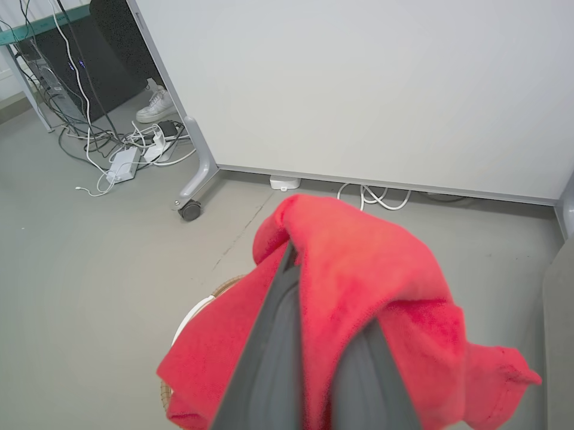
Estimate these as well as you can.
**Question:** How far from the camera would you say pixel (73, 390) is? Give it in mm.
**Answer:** 610 mm

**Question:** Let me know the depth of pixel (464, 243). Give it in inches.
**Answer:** 25.1 in

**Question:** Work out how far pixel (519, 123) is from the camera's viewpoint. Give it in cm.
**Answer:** 49.8 cm

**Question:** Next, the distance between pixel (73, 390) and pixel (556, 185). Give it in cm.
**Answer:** 108.1 cm

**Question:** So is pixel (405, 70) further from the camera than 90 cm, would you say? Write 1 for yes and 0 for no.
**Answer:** 0

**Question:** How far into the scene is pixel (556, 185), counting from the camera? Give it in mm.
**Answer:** 544 mm

